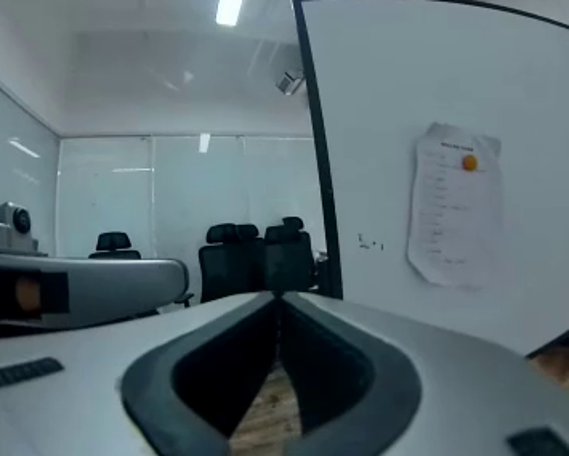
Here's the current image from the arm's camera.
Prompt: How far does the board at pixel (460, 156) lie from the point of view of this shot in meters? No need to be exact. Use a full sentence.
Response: The photo places the board at pixel (460, 156) at a depth of 0.4 m.

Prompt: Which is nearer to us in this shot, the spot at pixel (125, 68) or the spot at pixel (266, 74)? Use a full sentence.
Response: Between the spot at pixel (266, 74) and the spot at pixel (125, 68), the nearer to the camera turns out to be the spot at pixel (125, 68).

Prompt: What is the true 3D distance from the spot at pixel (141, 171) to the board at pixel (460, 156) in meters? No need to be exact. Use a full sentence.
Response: In the real scene, the spot at pixel (141, 171) and the board at pixel (460, 156) are separated by 2.9 m, point to point.

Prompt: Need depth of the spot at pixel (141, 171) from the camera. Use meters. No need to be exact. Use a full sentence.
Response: The range from the camera to the spot at pixel (141, 171) is 2.5 m.

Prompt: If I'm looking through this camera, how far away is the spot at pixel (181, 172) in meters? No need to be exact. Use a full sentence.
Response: From the viewpoint of this photo, the spot at pixel (181, 172) is 2.6 m away.

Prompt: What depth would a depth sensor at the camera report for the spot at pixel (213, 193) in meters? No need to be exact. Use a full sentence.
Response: The spot at pixel (213, 193) lies at roughly 2.8 m from the camera.

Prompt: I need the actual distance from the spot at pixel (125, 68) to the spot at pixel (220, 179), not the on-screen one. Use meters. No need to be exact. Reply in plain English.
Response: Straight-line distance, the spot at pixel (125, 68) to the spot at pixel (220, 179): 2.0 m.

